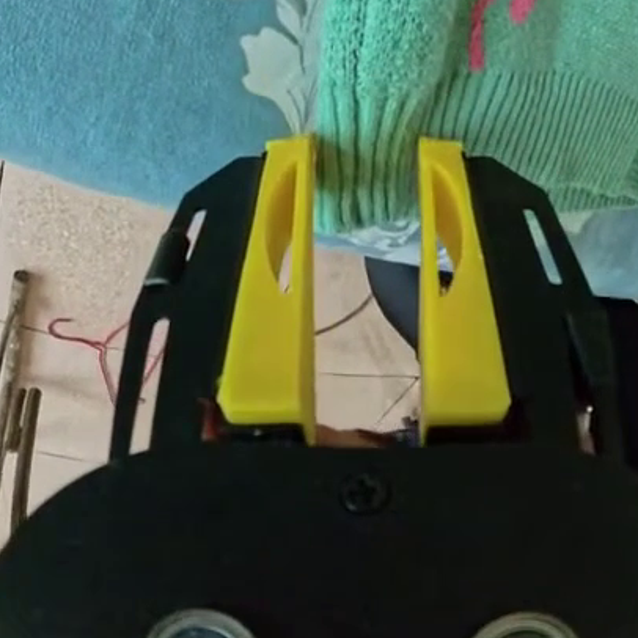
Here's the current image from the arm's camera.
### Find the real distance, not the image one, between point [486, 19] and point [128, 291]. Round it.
Around 119 centimetres.

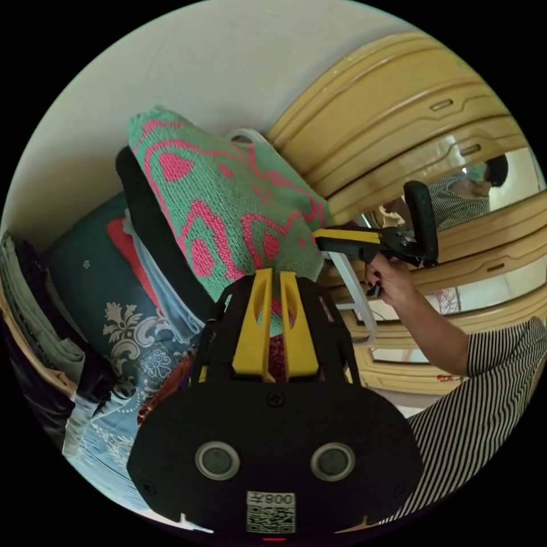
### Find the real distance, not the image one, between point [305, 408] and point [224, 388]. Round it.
Around 3 centimetres.

